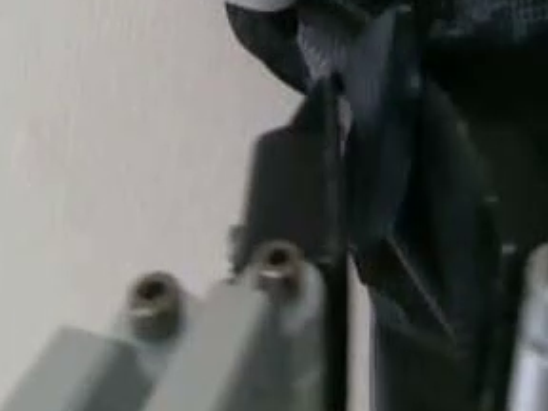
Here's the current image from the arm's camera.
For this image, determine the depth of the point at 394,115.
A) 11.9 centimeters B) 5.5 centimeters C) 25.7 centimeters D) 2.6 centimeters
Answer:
A)
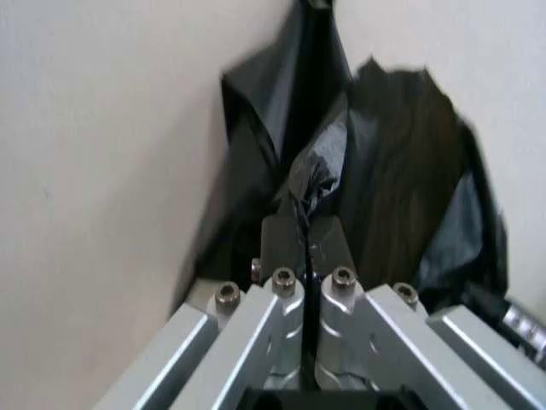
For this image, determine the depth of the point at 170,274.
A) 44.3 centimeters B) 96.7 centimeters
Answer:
A)
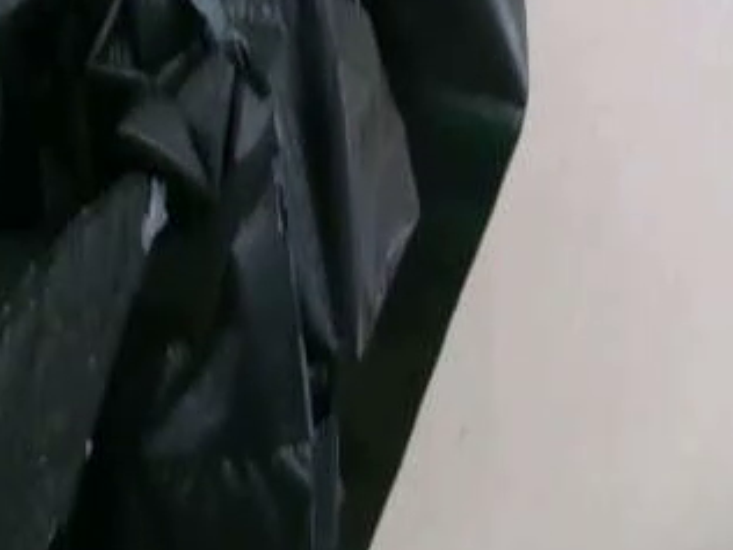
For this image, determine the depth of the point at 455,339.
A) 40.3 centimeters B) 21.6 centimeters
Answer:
A)
